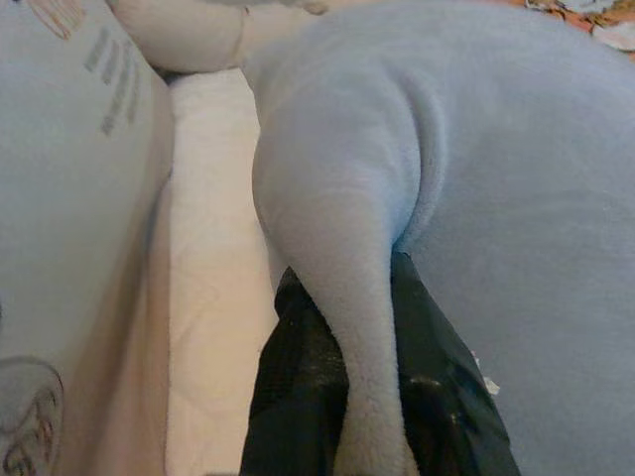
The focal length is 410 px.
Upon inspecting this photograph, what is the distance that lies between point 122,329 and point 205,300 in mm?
89

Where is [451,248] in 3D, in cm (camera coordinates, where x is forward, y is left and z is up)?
(10.3, -3.3, -0.2)

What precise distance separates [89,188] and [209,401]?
195mm

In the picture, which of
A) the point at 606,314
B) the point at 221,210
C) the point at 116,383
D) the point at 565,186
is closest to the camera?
the point at 606,314

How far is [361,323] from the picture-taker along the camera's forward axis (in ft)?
0.197

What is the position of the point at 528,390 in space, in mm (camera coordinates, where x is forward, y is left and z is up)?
(80, -42, -30)

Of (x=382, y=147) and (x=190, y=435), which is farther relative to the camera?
(x=190, y=435)

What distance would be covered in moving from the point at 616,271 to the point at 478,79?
0.067 m

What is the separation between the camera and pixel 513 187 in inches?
4.33

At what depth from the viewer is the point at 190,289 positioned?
15.66 inches

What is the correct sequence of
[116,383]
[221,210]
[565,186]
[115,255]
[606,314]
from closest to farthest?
[606,314] < [565,186] < [116,383] < [115,255] < [221,210]

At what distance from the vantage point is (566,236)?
101 millimetres

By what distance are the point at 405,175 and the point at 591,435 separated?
0.064m

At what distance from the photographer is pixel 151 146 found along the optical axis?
1.646ft

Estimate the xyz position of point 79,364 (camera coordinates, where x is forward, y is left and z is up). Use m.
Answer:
(0.244, 0.147, -0.075)

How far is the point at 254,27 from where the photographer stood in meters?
0.912

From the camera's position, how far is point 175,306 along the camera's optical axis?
38.2cm

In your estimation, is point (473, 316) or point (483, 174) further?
point (483, 174)

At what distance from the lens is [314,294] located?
6.7 centimetres

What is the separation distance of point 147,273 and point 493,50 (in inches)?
13.75

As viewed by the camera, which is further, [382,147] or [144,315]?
[144,315]

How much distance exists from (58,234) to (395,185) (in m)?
0.259

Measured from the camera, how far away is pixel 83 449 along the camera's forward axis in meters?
0.228
